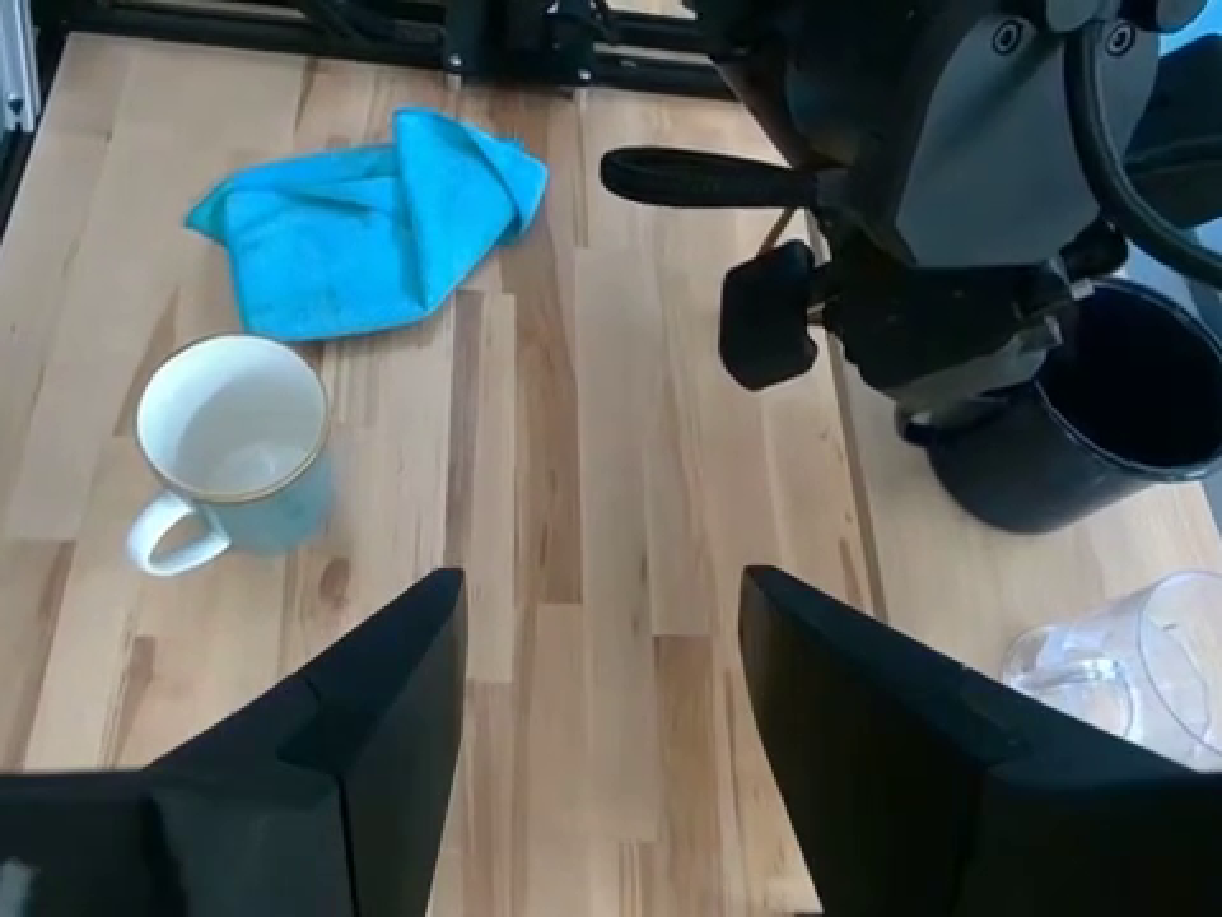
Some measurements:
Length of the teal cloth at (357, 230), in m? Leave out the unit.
0.245

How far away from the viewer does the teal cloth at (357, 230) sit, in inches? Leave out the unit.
23.5

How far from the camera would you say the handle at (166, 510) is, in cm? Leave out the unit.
41.0

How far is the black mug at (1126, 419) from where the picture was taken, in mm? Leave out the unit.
396

